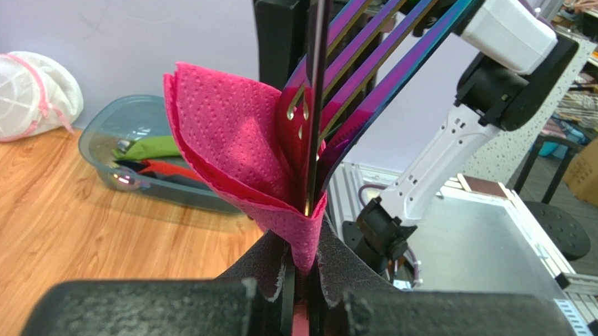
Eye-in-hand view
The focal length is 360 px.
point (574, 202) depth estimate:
113.4 in
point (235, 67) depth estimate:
29.4 in
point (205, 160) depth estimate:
3.5 in
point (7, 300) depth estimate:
18.2 in
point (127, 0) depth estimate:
26.0 in
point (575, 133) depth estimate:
129.8 in
